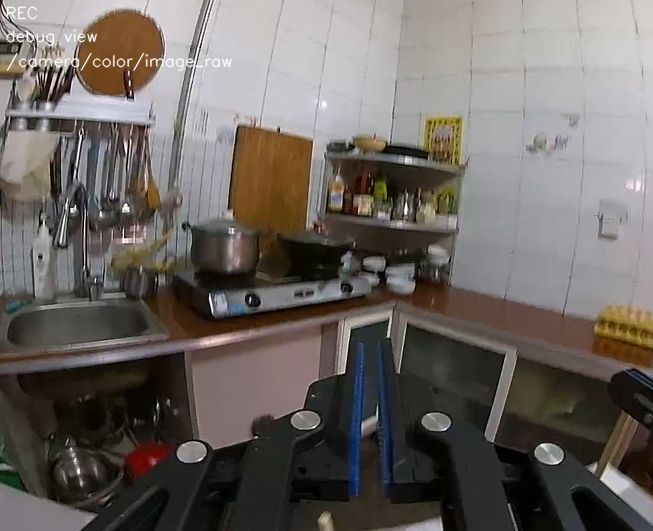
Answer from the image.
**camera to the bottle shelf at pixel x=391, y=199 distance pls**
1.94 metres

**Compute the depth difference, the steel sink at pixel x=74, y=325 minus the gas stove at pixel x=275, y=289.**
-0.32 metres

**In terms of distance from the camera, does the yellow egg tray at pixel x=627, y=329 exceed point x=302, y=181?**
no

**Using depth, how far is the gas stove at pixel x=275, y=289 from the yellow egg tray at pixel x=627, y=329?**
1.35 metres

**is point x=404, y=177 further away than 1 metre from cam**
yes

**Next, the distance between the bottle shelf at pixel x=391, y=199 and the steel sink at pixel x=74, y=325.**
1.62 metres

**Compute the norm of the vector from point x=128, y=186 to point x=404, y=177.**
1.41 metres

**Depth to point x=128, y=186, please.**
1.20 metres

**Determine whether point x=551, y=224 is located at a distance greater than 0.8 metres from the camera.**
yes

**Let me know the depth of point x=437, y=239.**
1.97 metres

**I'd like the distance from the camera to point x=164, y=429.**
1.15 metres

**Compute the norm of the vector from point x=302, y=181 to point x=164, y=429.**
1.29 metres

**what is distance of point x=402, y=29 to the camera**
2.08 metres

